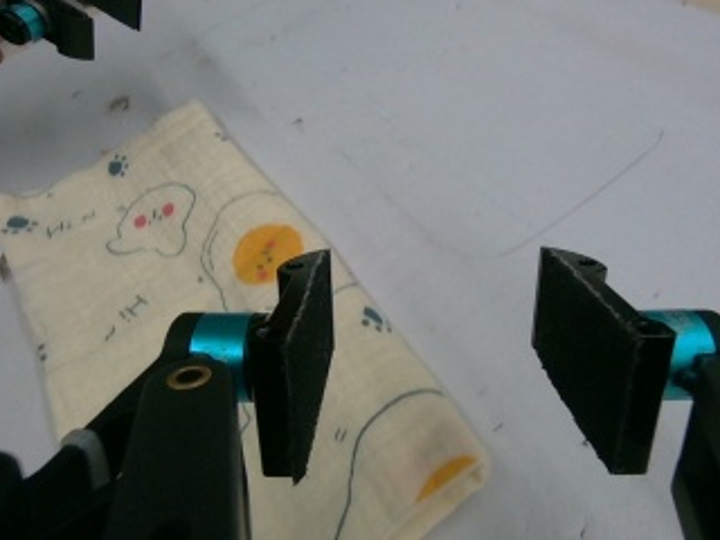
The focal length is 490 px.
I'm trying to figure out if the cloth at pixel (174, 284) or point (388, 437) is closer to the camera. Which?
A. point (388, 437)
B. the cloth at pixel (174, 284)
A.
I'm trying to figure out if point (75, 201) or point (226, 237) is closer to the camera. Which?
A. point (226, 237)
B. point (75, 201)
A.
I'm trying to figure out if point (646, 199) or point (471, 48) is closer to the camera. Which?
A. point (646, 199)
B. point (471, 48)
A.
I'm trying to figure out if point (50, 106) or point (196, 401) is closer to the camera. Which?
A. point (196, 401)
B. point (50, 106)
A.
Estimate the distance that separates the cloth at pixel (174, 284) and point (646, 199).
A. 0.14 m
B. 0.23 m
B.
